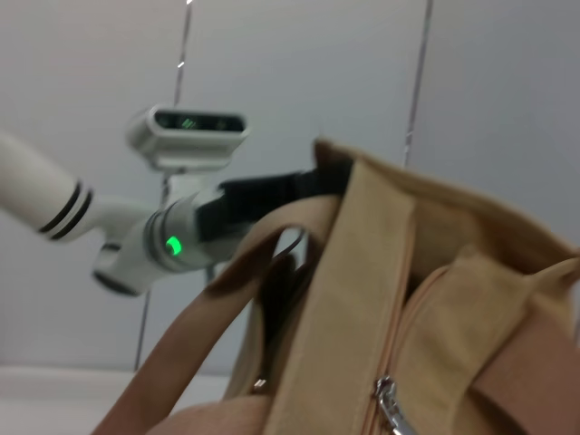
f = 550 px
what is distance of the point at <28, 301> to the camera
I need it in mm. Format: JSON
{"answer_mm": 808}
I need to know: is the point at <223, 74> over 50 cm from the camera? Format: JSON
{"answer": true}
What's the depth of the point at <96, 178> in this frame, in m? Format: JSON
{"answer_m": 0.802}
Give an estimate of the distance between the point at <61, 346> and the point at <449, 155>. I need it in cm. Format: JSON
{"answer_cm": 66.7}
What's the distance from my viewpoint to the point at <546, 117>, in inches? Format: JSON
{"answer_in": 28.8}
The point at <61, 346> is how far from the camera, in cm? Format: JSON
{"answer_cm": 83.4}
